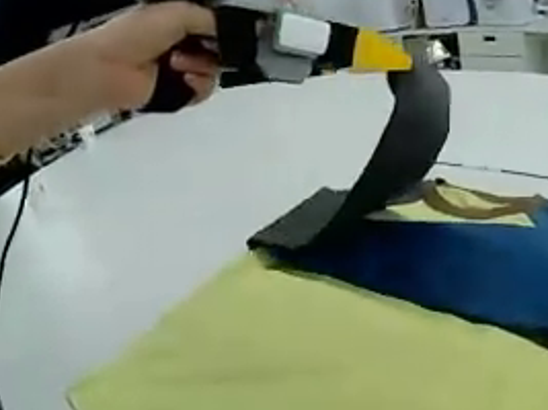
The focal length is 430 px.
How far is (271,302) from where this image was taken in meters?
0.37

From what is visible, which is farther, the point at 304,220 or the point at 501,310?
the point at 304,220

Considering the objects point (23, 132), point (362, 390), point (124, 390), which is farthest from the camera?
point (124, 390)

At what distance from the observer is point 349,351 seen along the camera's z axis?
286mm

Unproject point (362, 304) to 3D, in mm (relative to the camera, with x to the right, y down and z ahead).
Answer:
(68, 78, 327)

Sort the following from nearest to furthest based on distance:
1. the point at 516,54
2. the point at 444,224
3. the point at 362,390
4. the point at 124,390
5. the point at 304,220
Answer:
1. the point at 362,390
2. the point at 124,390
3. the point at 444,224
4. the point at 304,220
5. the point at 516,54

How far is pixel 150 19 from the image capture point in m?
0.22

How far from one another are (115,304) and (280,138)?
1.591 ft

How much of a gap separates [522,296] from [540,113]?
0.50 m

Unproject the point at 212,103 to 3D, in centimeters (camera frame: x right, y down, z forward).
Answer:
(-23.1, -36.7, 153.4)

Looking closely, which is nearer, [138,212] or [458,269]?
[458,269]

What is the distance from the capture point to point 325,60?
24.2 cm

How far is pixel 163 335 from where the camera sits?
0.37 meters

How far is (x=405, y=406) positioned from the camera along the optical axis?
22.9cm

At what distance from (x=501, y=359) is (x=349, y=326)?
11.5cm

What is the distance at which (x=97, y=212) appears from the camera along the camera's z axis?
0.79 m

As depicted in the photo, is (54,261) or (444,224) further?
(54,261)

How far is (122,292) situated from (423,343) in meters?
0.34

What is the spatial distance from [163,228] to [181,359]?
0.29 metres

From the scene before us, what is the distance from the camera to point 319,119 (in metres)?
0.90

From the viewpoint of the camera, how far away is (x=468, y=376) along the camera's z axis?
0.761 feet

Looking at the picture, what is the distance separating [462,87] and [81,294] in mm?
856

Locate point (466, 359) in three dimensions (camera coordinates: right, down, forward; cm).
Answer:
(12.2, 9.9, 24.5)
